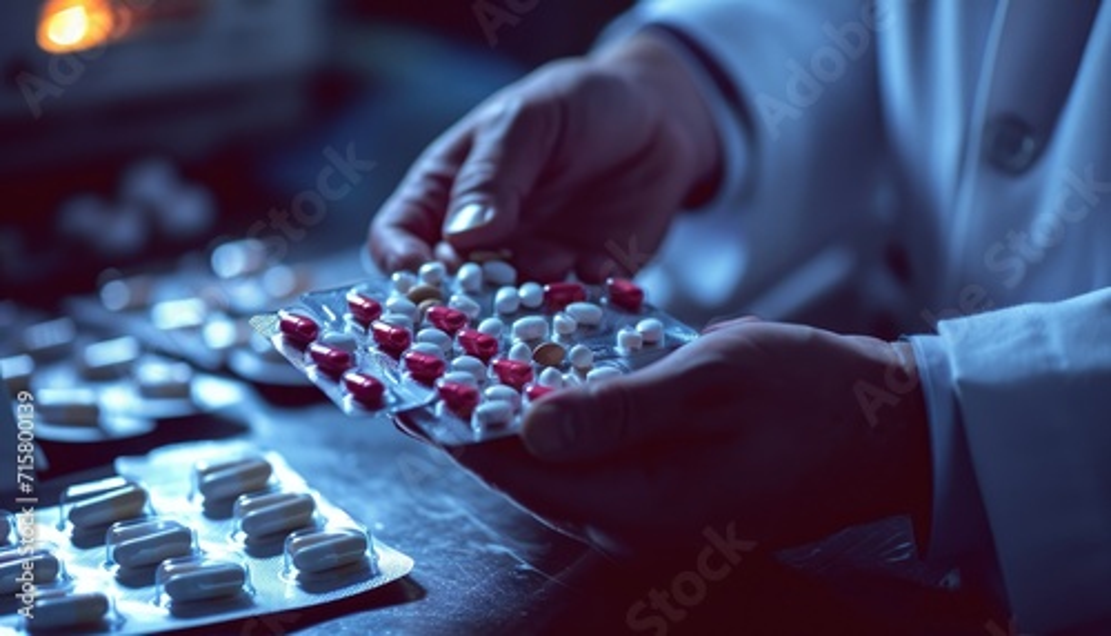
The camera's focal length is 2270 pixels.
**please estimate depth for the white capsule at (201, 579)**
Roughly 579mm.

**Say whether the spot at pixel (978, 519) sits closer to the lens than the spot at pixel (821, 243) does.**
Yes.

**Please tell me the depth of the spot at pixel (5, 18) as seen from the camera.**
Roughly 842mm.

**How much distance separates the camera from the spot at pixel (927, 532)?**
Roughly 596mm.

